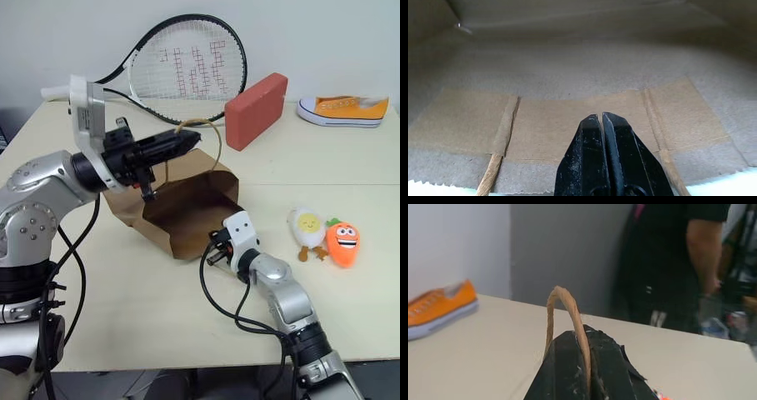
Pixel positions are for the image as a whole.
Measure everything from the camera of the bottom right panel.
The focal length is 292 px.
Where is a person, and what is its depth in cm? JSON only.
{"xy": [688, 226], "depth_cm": 80.3}
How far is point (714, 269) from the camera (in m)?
0.848
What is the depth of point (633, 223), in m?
0.905
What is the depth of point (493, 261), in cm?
92.0
